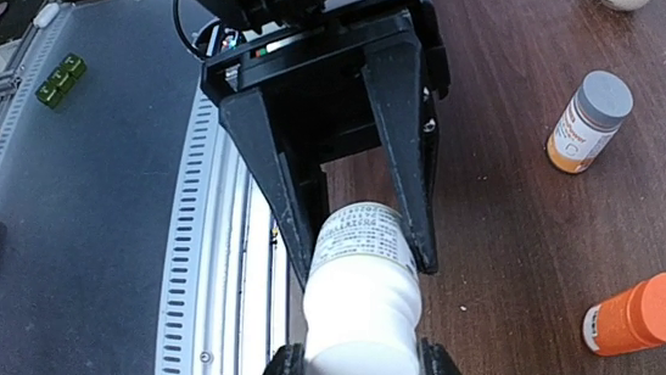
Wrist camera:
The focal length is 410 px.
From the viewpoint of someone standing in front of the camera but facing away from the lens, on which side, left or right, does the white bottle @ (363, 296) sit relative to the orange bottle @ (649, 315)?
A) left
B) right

A

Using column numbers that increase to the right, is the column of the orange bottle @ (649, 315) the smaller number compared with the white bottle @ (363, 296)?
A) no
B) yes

A

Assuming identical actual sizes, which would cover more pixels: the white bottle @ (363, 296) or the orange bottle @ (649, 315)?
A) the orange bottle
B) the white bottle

B

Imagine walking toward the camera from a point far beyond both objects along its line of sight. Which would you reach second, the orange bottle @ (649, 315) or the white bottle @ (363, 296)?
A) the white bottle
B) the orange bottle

A

